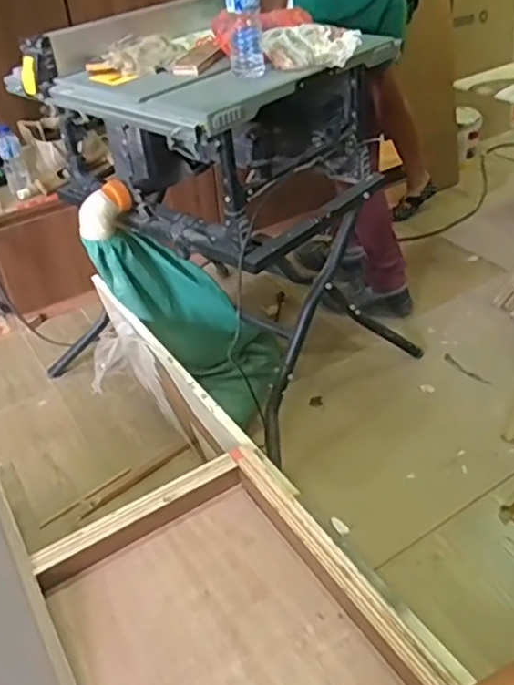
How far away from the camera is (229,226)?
48.45 inches

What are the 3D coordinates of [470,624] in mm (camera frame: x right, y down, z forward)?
(411, 540, 1285)

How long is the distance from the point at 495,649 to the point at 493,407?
2.021 ft

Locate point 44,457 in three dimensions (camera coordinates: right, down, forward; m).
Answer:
(-0.555, 0.298, 1.728)

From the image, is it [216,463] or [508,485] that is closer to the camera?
[216,463]

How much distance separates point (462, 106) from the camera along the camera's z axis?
104.83 inches

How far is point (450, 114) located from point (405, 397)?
1.443m

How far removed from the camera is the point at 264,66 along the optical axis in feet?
3.905

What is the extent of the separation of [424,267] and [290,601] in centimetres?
158.7

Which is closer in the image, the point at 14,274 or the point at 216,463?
the point at 216,463

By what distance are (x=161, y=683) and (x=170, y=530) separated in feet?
0.739

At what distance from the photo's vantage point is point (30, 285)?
214.6 centimetres

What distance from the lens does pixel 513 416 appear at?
1639mm

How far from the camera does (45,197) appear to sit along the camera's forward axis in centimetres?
199.9

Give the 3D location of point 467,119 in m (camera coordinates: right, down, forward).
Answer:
(0.893, -0.947, 2.689)

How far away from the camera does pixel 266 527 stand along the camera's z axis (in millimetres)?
1029

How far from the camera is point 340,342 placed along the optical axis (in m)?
2.000

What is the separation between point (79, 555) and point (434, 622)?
0.722m

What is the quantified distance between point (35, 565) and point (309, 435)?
83.1 centimetres

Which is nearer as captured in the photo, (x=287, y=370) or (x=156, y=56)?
(x=156, y=56)

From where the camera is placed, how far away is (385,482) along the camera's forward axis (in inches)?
60.62

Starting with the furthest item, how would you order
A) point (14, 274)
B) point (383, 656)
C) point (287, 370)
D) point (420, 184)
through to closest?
1. point (420, 184)
2. point (14, 274)
3. point (287, 370)
4. point (383, 656)

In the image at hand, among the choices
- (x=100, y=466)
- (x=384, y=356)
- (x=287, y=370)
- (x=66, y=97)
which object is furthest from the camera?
(x=384, y=356)
